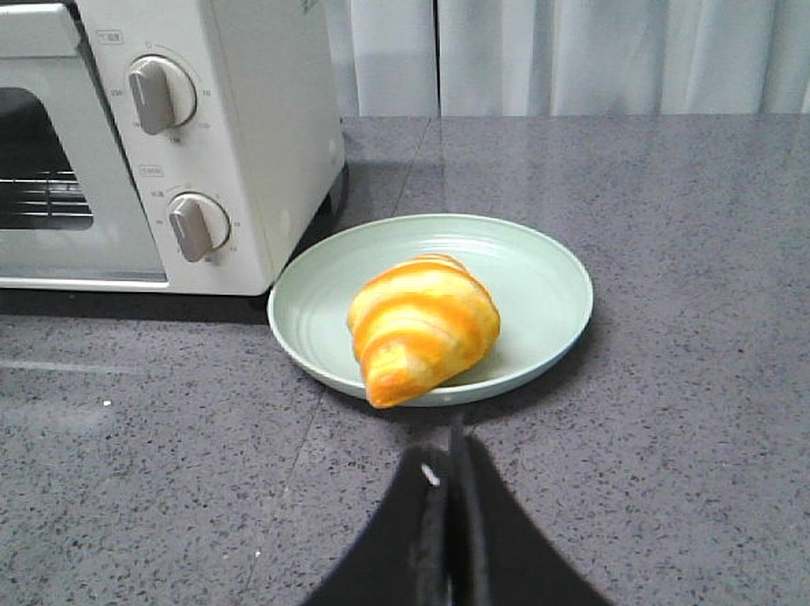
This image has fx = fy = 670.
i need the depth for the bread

Approximately 0.33 m.

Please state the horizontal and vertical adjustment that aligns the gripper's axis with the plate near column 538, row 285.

Right: 0.06 m, down: 0.07 m.

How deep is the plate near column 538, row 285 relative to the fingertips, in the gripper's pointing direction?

Approximately 0.32 m.

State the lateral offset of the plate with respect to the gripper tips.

Right: 0.06 m.

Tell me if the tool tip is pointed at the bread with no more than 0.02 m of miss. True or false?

False.

